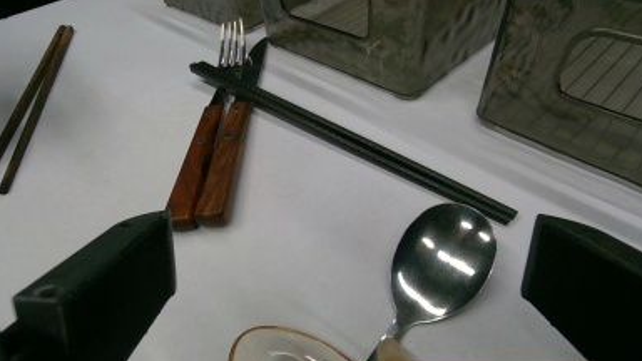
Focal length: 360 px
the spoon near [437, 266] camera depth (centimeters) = 14
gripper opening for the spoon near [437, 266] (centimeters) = 4
